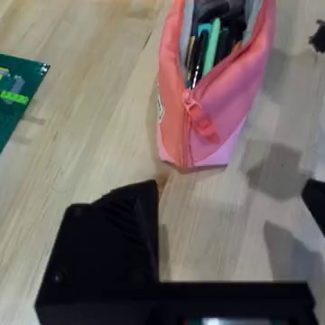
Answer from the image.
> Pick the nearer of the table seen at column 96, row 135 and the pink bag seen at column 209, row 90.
The pink bag.
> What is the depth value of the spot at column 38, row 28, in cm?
Approx. 46.8 cm.
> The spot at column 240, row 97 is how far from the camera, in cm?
Approx. 32.4 cm.
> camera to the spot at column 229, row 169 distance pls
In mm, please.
Approx. 354 mm.
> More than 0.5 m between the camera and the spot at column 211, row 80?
Nope.
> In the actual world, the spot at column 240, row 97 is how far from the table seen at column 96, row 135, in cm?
Approx. 17.0 cm.
